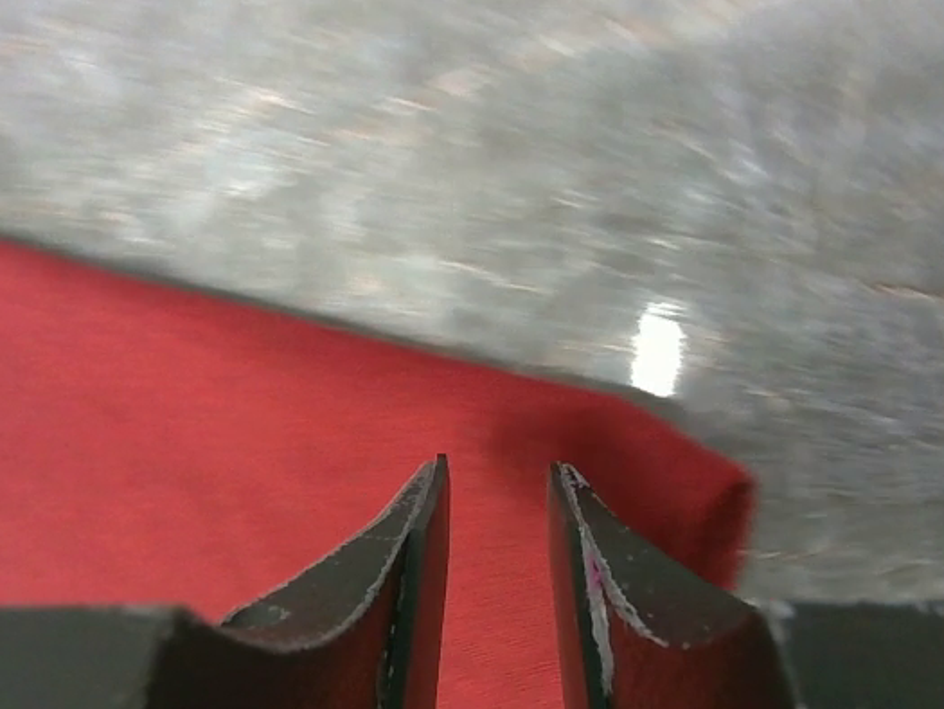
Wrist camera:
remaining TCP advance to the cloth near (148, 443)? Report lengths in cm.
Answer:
About 6.9 centimetres.
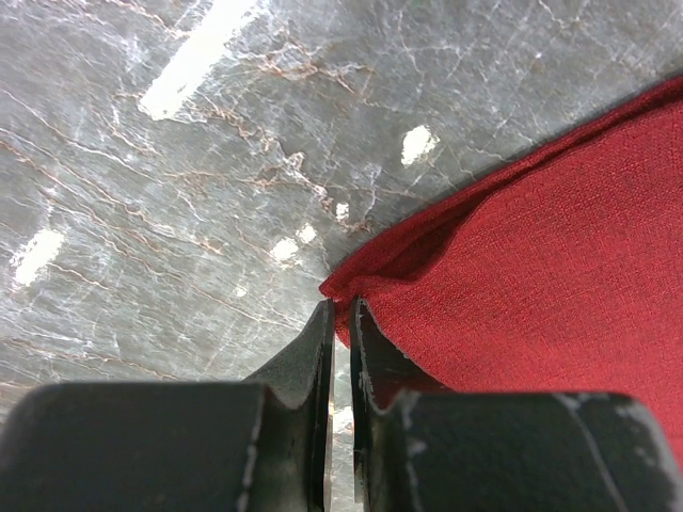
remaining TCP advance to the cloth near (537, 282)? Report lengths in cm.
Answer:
About 1.5 centimetres.
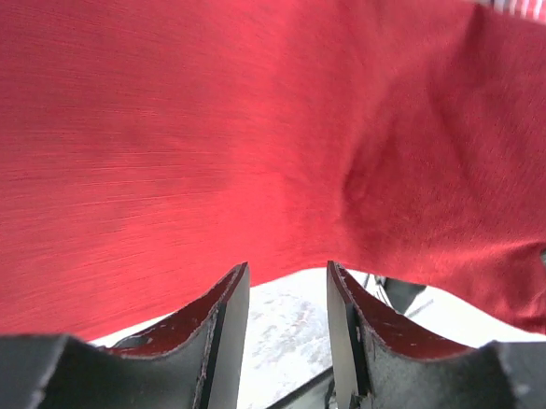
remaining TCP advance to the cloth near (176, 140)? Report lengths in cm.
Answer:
About 8.4 centimetres.
